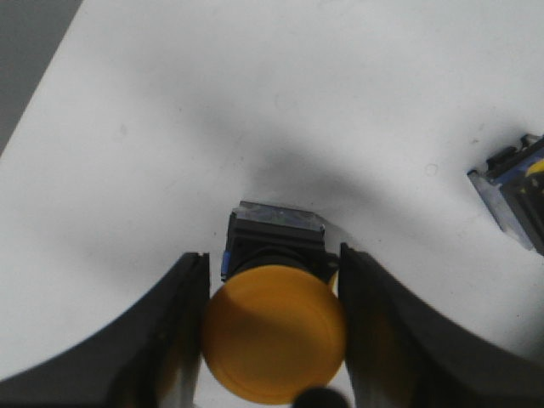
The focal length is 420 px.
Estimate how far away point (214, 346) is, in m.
0.106
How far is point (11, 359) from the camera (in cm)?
19.0
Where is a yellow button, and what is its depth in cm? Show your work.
Position in the image: (274, 325)
Edge pixels: (202, 334), (345, 334)
Size in the image = 345 - 202 = 143 px
True size ≈ 3.7 cm
Distance from the camera = focal length · true size / size in the image = 420 · 3.7 / 143 = 10.9 cm
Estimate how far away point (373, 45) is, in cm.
16.5
